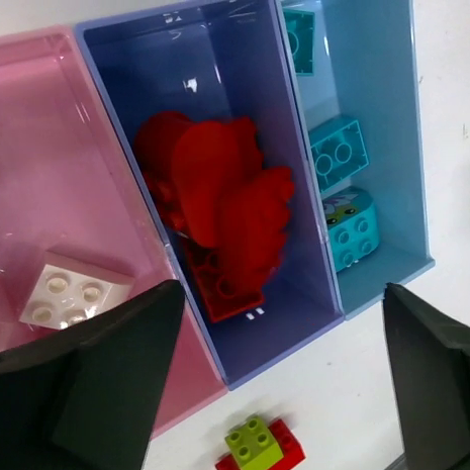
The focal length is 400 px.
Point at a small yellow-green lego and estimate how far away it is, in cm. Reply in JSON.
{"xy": [257, 452], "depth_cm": 29.1}
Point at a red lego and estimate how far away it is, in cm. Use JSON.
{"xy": [227, 469], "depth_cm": 30.3}
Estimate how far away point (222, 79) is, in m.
0.218
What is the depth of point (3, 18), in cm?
16.7
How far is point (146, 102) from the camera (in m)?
0.203
